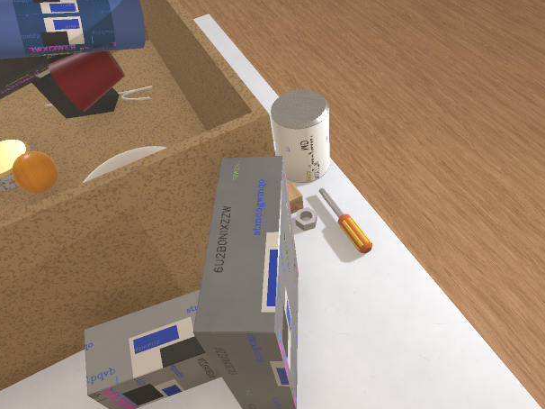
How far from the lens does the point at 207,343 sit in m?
0.302

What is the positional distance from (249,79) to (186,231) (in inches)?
16.68

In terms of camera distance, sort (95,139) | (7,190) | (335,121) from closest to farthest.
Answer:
(7,190) < (95,139) < (335,121)

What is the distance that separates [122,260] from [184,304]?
0.245ft

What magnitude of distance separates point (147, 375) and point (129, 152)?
0.341 meters

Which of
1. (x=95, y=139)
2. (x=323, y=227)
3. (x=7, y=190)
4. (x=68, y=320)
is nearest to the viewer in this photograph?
(x=68, y=320)

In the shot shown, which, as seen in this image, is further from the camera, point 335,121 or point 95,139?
point 335,121

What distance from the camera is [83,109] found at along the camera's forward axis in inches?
25.42

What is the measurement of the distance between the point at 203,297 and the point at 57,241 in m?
0.159

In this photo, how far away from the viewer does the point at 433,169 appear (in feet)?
5.104

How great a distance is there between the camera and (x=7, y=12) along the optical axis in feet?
1.695

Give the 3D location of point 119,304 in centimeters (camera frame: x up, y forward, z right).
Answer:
(-10.8, 47.6, -16.6)

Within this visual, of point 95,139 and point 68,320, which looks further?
point 95,139

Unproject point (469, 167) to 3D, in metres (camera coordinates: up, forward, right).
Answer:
(0.131, 1.546, 0.690)

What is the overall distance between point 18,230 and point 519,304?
1277mm

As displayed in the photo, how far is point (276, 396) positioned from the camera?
1.313ft

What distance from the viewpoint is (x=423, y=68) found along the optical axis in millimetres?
1909

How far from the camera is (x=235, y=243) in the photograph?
12.81 inches

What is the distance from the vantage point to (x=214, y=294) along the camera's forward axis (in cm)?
30.2

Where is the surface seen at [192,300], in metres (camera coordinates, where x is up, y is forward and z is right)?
(-0.097, 0.443, -0.081)

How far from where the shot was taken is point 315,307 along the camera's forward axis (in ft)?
1.658

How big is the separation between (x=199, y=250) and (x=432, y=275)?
101.4 centimetres

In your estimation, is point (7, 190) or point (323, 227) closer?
point (323, 227)
